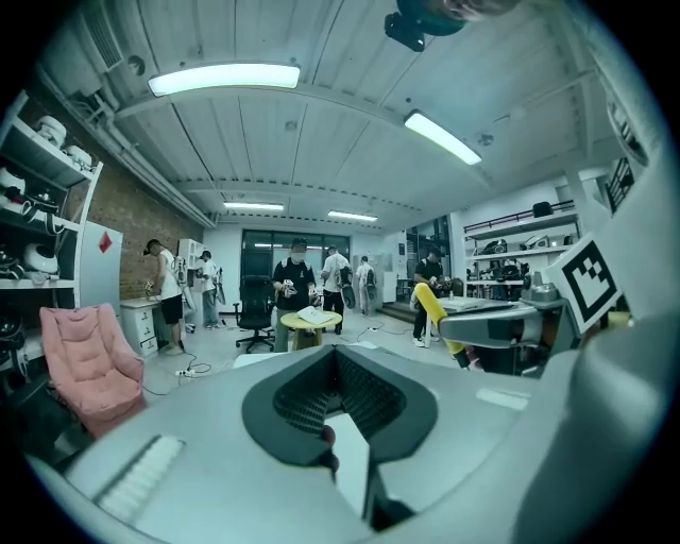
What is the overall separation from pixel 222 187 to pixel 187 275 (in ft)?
7.018

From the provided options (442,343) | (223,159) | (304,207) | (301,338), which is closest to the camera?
(301,338)

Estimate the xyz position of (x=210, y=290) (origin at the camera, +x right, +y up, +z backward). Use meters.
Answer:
(-2.648, -0.463, -2.885)

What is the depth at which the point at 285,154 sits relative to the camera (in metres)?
2.051

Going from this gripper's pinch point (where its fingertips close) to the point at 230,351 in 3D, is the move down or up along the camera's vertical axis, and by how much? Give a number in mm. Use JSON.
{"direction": "down", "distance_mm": 1189}

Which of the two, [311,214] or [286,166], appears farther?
[311,214]

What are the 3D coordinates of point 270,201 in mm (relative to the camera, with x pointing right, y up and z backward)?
(-1557, 1610, -3499)

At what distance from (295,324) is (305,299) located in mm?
499

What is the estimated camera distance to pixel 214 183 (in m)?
2.356

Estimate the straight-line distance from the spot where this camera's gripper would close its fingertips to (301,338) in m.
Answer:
1.722

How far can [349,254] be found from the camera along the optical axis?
5.423m

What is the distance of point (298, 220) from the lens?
477.3cm

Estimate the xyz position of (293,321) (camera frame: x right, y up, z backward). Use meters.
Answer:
(-0.388, -0.485, -1.412)

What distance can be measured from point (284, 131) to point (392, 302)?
5.439m

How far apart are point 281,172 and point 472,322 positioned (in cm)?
312.9

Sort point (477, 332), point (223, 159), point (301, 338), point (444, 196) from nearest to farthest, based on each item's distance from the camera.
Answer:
point (477, 332), point (301, 338), point (223, 159), point (444, 196)

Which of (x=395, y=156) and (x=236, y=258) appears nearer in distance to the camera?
(x=395, y=156)

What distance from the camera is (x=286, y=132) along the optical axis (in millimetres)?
1628

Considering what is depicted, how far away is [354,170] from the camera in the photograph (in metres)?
2.471

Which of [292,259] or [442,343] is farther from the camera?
[442,343]

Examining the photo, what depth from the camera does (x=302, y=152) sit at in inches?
79.86

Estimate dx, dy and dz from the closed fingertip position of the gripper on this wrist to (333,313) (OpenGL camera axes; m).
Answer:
(-0.038, -0.427, -1.555)

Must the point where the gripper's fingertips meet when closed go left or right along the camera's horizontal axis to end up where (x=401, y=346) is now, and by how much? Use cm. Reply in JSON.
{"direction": "right", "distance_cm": 105.4}

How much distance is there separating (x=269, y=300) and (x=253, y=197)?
236.4cm

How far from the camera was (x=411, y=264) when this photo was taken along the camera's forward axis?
231.42 inches

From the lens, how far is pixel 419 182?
8.686 ft

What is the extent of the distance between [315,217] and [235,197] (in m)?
2.248
